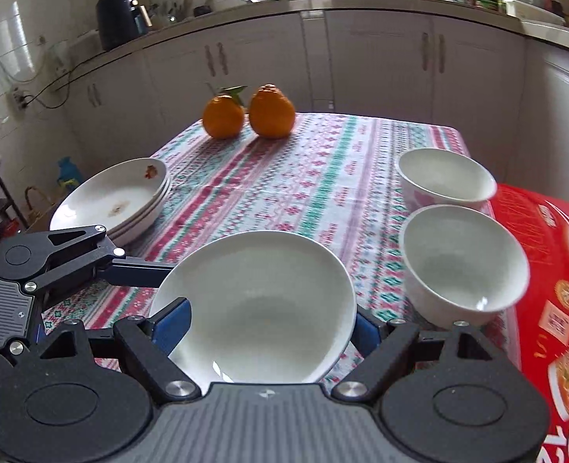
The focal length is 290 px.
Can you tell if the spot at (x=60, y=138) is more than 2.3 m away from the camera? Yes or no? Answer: No.
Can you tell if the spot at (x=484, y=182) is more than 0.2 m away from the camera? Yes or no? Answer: Yes.
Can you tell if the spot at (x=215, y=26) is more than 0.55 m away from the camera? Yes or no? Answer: Yes.
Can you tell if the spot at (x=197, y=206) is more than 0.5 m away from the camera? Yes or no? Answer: No.
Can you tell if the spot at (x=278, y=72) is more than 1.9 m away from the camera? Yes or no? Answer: No.
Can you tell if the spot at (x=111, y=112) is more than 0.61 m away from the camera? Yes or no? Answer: Yes.
